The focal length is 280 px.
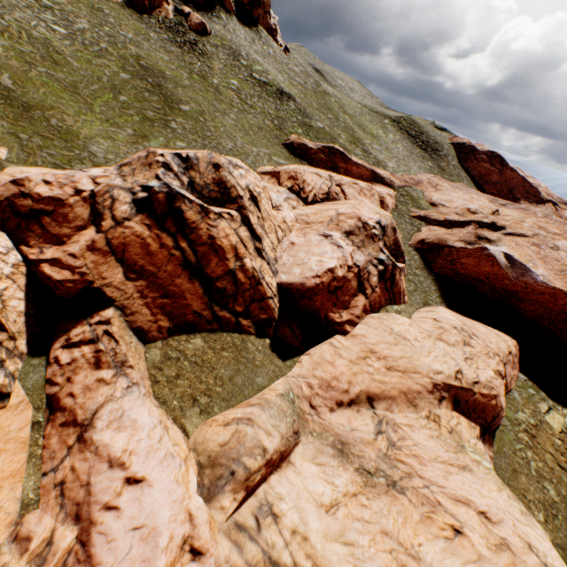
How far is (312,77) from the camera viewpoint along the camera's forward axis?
58.7 metres

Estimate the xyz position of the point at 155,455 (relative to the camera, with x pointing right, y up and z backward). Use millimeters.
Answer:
(-5461, -7351, -12094)

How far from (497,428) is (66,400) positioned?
28.5 metres

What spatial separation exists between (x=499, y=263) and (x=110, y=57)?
162 feet

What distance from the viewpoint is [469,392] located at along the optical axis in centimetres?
2005

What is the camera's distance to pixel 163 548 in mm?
10055

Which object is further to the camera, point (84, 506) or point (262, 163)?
point (262, 163)

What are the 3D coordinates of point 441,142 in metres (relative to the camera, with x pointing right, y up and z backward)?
(36.40, 32.52, -65.25)

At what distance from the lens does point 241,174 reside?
2080 centimetres

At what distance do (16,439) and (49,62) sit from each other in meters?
32.9

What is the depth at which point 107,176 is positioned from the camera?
1666 cm

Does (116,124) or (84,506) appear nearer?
(84,506)

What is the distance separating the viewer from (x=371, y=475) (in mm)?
14570

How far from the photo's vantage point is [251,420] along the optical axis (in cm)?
1420

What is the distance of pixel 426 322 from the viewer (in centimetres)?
2505

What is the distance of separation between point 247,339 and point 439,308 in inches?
809

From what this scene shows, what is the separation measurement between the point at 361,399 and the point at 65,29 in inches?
1874

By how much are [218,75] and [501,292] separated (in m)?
48.0

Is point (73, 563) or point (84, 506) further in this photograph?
point (84, 506)

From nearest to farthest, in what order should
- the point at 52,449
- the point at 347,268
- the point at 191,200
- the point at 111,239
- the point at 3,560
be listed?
the point at 3,560 → the point at 52,449 → the point at 111,239 → the point at 191,200 → the point at 347,268

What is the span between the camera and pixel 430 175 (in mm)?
52875

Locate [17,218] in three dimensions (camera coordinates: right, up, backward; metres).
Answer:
(-13.46, 3.29, -14.33)

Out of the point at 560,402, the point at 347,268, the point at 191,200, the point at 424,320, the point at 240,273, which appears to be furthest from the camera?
the point at 560,402
